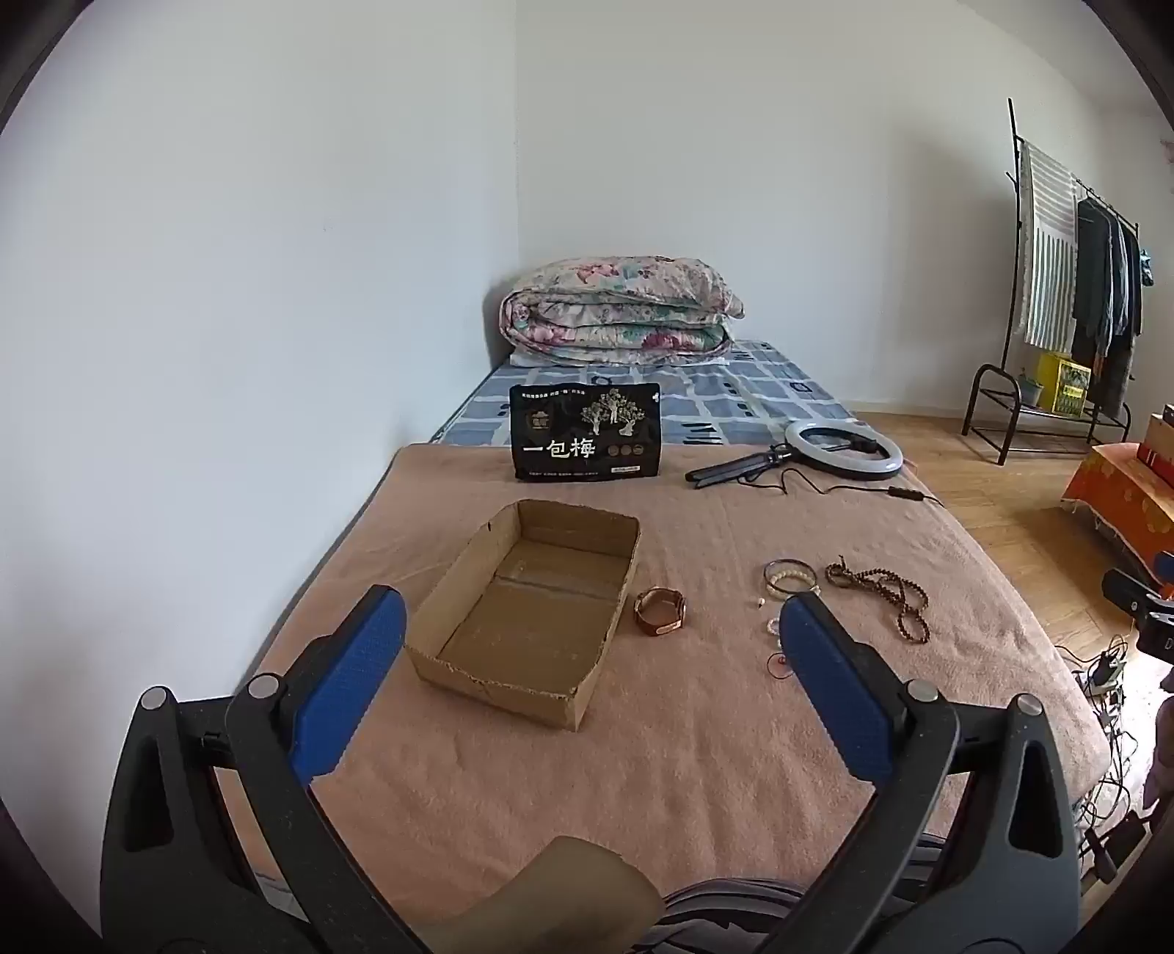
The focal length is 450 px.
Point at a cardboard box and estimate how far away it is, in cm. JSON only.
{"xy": [515, 630], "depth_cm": 43.8}
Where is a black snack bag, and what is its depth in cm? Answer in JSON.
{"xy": [569, 432], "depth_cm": 69.4}
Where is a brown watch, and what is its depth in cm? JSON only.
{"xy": [658, 610], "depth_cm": 46.4}
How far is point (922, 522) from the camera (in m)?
0.56
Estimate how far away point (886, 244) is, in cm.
147.5
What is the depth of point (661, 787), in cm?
28.6
